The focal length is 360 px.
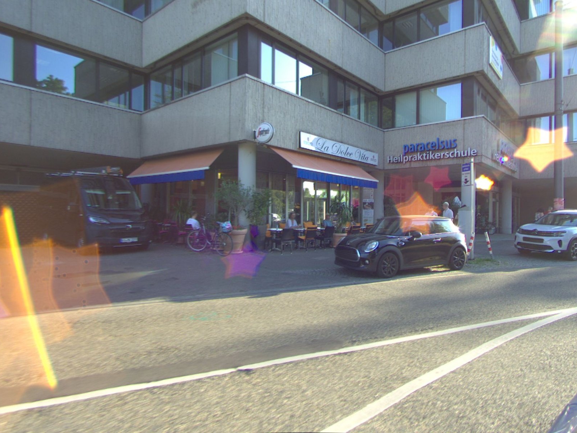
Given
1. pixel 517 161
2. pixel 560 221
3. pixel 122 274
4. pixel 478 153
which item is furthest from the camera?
pixel 517 161

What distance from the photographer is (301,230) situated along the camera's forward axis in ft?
41.3

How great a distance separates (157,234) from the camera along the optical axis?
14209 millimetres

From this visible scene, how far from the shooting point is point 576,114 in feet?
69.1

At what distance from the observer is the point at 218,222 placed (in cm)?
1127

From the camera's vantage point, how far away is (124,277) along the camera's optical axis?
26.2 feet

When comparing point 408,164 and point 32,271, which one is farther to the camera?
point 408,164

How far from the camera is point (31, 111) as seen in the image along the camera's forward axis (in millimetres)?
13106

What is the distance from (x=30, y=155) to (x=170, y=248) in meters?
7.33

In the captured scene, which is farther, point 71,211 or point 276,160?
point 276,160

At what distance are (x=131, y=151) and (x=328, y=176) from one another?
8.78 meters

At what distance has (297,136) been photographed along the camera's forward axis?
1319cm

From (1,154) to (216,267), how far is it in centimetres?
1085

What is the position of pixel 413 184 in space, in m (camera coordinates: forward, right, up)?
(25.27, 8.97, 2.23)

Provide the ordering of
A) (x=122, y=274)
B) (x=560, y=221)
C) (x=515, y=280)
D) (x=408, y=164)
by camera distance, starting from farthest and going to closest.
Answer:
(x=408, y=164), (x=560, y=221), (x=122, y=274), (x=515, y=280)

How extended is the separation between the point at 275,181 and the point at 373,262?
9938 mm

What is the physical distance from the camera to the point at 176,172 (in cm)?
1302

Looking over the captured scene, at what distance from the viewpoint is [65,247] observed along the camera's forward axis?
41.7 ft

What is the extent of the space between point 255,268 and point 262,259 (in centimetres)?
122

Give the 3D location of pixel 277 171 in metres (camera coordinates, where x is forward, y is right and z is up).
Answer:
(14.27, -0.41, 1.72)

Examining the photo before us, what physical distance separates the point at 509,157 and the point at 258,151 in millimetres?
13974

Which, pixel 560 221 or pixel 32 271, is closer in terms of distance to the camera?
pixel 32 271

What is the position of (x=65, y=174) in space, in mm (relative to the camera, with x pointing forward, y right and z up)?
(14230, -8614, 1576)
